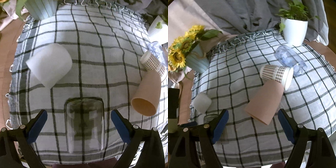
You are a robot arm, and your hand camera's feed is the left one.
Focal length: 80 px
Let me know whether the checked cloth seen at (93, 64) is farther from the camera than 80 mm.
yes
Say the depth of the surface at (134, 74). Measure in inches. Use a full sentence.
The surface at (134, 74) is at a depth of 7.5 in.
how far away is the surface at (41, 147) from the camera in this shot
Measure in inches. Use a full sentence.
Along the camera's viewing axis, the surface at (41, 147) is 5.0 in out.
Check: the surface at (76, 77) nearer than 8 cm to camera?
no
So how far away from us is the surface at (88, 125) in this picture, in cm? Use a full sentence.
From the lens, the surface at (88, 125) is about 15.4 cm away.
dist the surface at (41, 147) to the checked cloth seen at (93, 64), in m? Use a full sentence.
The estimated distance from the checked cloth seen at (93, 64) to the surface at (41, 147) is 0.243 m.
